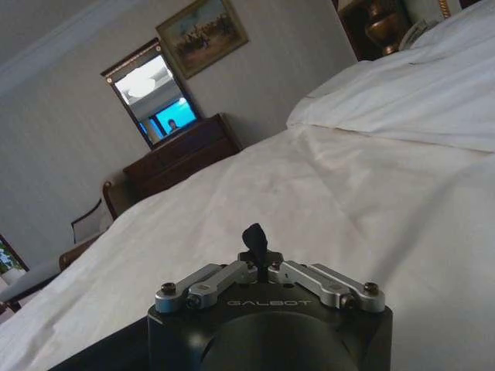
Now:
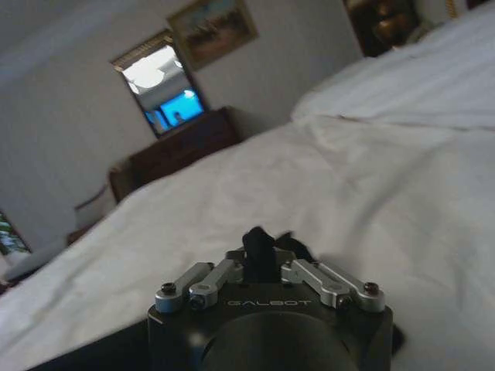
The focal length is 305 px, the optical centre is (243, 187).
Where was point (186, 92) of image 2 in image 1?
[179, 99]
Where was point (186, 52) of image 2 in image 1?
[176, 61]
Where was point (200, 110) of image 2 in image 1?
[194, 117]
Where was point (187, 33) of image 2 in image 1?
[177, 41]
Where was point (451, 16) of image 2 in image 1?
[445, 15]
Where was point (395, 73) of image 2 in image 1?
[396, 82]
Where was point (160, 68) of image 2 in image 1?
[152, 77]
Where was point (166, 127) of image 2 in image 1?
[161, 136]
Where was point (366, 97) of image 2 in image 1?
[365, 107]
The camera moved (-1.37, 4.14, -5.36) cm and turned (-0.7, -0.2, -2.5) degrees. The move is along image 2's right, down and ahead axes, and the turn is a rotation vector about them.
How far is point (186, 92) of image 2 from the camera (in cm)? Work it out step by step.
Match in image 1: (179, 99)
Lens distortion: small
Corrected for the turn = (179, 99) rotated by (0.7, 0.2, 2.5) degrees = (184, 92)
Shift in x = 184 - 186 = -2 px, too small to triangulate
Depth ~ 343.9 cm
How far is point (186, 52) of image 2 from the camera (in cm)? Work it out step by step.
Match in image 1: (176, 61)
Lens distortion: small
Corrected for the turn = (176, 61) rotated by (0.7, 0.2, 2.5) degrees = (182, 54)
Shift in x = 182 - 186 = -4 px, too small to triangulate
Depth ~ 334.5 cm
